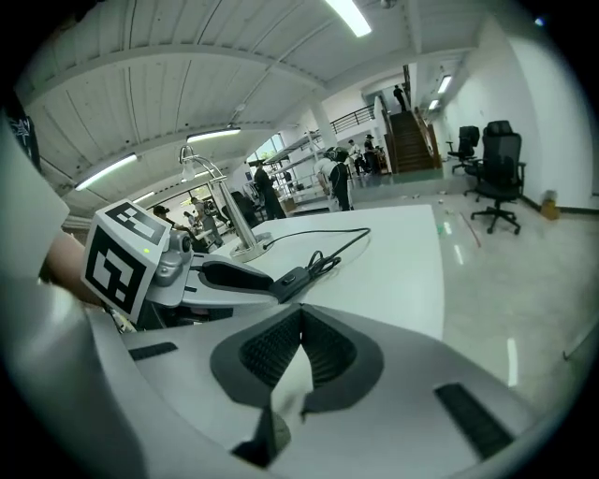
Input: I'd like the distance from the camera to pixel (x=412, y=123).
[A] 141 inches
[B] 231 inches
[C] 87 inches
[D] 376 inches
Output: [A]
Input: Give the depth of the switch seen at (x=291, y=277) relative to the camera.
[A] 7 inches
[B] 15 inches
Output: [A]
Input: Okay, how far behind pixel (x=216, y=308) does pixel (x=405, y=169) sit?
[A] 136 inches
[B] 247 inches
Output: [A]
